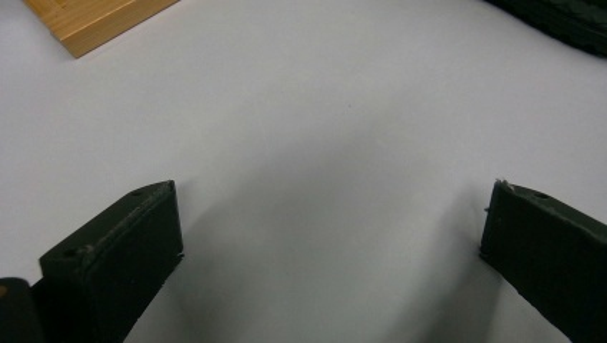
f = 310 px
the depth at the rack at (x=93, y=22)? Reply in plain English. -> Looks like 0.133 m.
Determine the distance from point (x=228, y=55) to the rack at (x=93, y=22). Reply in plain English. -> Close to 0.058 m.
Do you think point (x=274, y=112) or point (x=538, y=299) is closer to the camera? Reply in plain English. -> Point (x=538, y=299) is in front.
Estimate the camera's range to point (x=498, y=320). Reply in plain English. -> The camera is 0.093 m from point (x=498, y=320).
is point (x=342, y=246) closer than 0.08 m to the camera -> no
